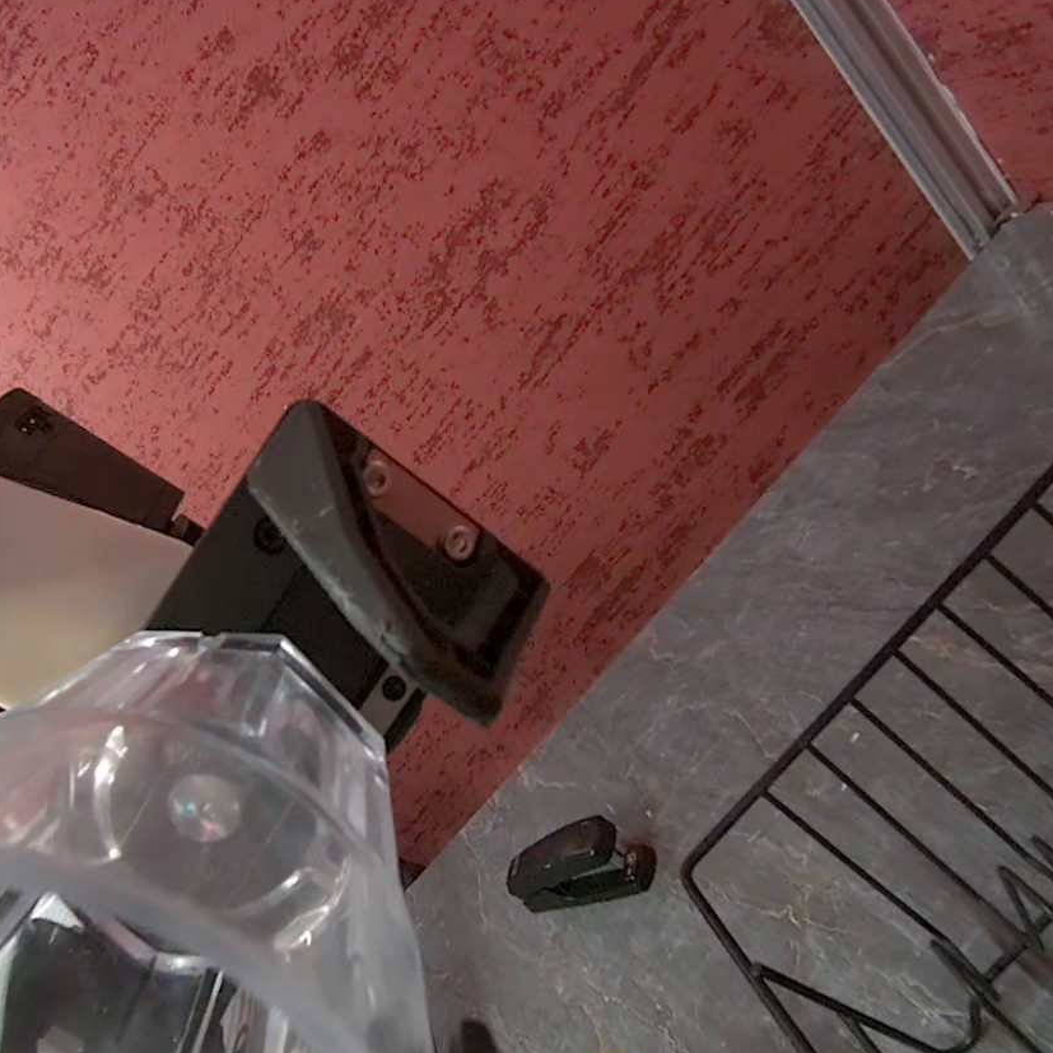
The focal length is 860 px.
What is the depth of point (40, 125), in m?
0.598
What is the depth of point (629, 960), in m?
0.519
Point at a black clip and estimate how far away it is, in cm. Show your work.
Location: (581, 866)
Edge pixels: (509, 875), (651, 849)
Apparent size = √((651 - 509)² + (875 - 849)²) = 144 px
True size ≈ 9.8 cm
Distance = focal length · true size / apparent size = 860 · 9.8 / 144 = 58.5 cm
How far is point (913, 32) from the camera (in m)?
0.632
